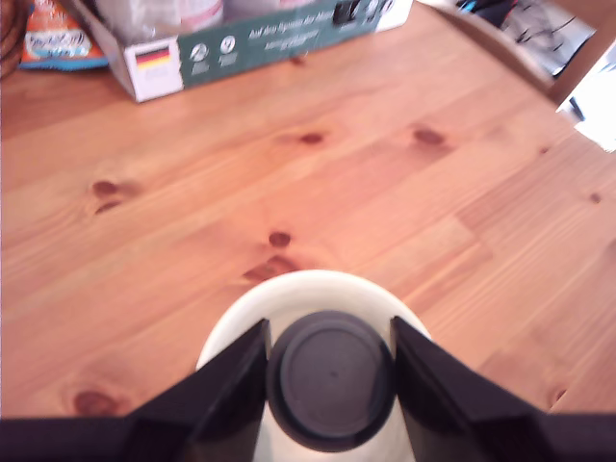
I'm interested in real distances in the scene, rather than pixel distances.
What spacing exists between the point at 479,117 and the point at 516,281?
18.1cm

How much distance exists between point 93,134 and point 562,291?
377 mm

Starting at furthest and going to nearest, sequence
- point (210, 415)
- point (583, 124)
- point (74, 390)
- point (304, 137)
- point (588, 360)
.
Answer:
point (583, 124), point (304, 137), point (588, 360), point (74, 390), point (210, 415)

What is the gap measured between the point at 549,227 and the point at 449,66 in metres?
0.209

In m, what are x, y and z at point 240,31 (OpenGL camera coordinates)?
(-0.060, 0.167, -0.367)

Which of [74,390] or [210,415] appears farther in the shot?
[74,390]

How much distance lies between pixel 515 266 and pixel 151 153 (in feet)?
0.962

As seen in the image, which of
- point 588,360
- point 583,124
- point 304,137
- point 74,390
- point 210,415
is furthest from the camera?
point 583,124

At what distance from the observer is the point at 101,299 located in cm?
26.8

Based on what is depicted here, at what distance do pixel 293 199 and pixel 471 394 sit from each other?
0.856 feet

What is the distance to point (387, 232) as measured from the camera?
0.334 metres

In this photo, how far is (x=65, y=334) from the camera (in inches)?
9.98

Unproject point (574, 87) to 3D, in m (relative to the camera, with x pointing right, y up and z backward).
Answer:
(0.305, 0.166, -0.509)

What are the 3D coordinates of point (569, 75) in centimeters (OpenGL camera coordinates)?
(30.3, 18.1, -51.4)

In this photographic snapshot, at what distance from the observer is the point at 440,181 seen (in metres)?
0.374

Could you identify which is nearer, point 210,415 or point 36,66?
point 210,415

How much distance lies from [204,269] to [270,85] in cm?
19.9

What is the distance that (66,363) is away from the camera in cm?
24.5

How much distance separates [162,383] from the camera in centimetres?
24.8

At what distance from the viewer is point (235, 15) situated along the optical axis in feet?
1.260

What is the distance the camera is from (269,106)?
38.8 cm

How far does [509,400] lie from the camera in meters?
0.082

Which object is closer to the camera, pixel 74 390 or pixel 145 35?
pixel 74 390
